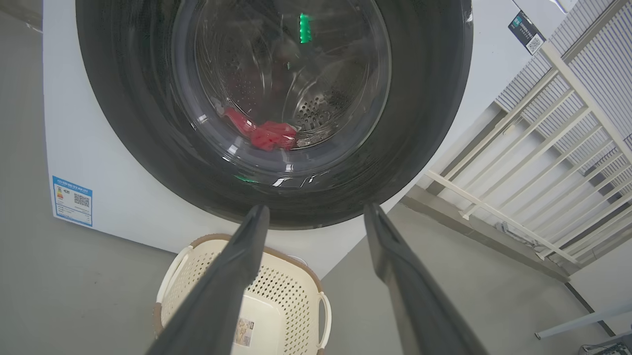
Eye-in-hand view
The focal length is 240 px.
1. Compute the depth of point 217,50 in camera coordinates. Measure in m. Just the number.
0.37
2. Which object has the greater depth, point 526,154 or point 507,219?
point 507,219
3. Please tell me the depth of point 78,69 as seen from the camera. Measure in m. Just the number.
0.31
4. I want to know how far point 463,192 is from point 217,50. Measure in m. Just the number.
1.83
